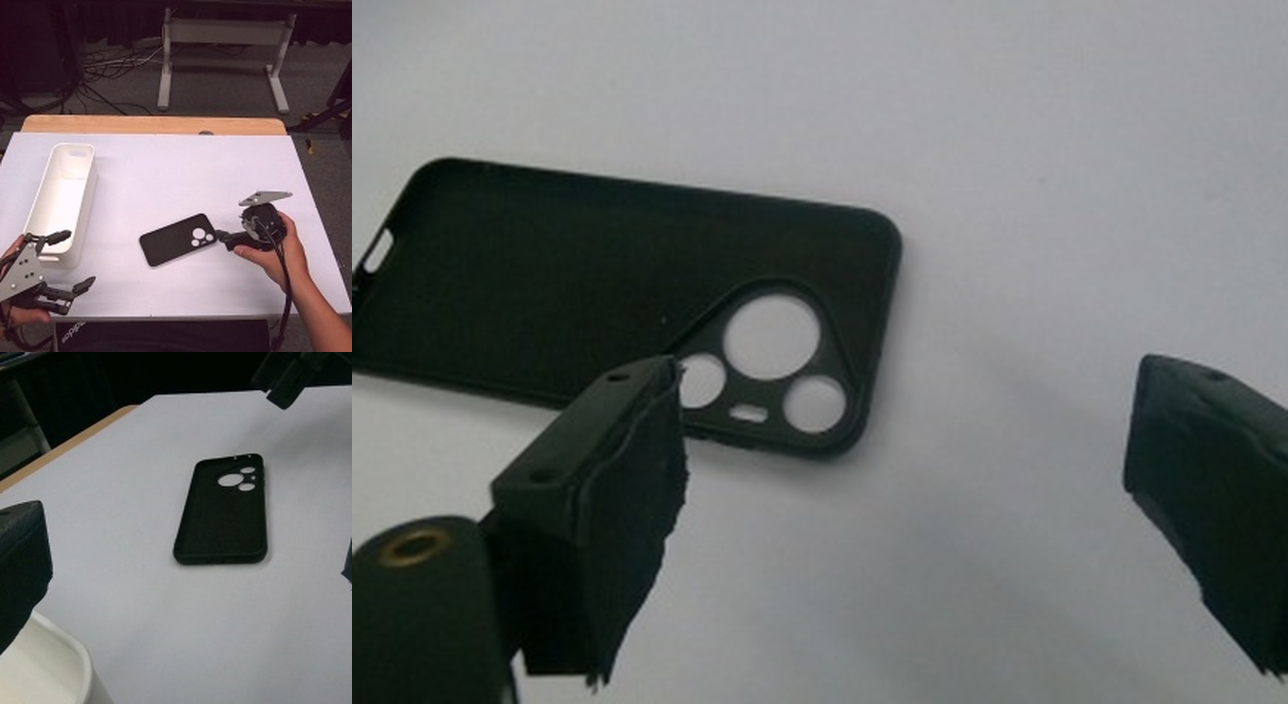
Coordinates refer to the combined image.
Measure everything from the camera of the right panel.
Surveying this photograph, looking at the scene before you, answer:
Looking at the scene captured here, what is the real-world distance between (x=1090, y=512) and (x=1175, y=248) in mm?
87

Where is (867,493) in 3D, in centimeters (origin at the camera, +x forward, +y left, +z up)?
(16.8, -1.3, -3.8)

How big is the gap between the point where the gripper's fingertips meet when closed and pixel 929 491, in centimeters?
6.5

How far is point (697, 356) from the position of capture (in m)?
0.188

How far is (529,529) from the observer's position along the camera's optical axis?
0.216ft

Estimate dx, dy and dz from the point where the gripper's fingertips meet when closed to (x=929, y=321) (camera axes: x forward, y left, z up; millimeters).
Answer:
(75, -19, 16)

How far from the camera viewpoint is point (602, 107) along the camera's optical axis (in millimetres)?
235

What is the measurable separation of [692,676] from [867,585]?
4.7 cm

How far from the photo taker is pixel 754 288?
196mm

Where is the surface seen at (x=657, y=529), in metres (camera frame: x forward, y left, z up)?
(0.086, 0.022, -0.024)

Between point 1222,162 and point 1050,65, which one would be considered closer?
point 1222,162

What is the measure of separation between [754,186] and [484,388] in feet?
0.338

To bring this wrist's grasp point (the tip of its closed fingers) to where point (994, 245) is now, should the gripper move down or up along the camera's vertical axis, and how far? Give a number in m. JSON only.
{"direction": "up", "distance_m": 0.040}

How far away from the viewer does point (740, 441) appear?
17.5 cm

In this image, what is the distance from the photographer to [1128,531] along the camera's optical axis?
157 millimetres

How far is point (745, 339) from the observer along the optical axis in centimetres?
19.0

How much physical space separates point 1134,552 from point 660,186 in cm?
17.6

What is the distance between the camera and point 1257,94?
0.687 ft

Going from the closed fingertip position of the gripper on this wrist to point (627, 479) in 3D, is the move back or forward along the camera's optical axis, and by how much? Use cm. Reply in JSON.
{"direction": "back", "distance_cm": 3.4}

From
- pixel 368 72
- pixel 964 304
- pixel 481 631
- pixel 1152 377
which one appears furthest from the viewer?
pixel 368 72

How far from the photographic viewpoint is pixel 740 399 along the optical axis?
0.181m

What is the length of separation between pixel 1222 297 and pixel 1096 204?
0.153 feet

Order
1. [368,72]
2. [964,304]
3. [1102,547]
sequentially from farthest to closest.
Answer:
[368,72] > [964,304] > [1102,547]

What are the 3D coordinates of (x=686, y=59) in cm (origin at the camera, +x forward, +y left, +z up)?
(24.1, 5.0, 11.0)

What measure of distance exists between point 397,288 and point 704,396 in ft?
0.357

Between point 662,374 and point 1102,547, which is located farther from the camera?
point 1102,547

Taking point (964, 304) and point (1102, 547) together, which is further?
point (964, 304)
